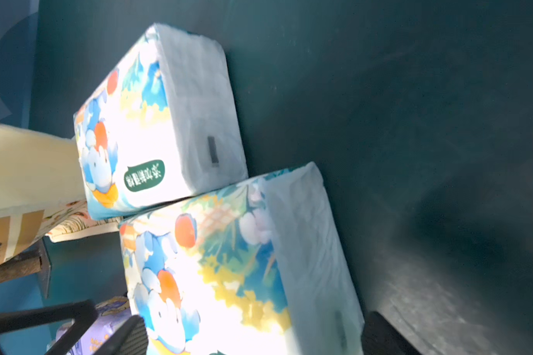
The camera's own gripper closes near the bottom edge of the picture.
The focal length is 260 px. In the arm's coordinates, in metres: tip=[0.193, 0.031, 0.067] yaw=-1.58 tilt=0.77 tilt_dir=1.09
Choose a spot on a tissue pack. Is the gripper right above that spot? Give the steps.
Tissue pack: pixel (241, 293)
Where the gripper would land: (259, 328)
Error right in the picture ~ -0.009 m
Error up in the picture ~ 0.011 m
Picture right, in the arm's axes = (cos(yaw), sin(yaw)) = (cos(-1.58), sin(-1.58)) = (-0.009, -1.000)
Picture up, in the arm's axes = (-sin(yaw), cos(yaw)) = (1.000, -0.009)
Move = error right * picture right + error up * picture up = -0.009 * (-0.009, -1.000) + 0.011 * (1.000, -0.009) = (0.011, 0.009) m
Goal = tip + move = (0.193, 0.031) + (0.011, 0.009) = (0.204, 0.040) m
Length of the move = sqrt(0.011**2 + 0.009**2) = 0.014 m
Lined up (within 0.02 m)? 0.014 < 0.02, so yes
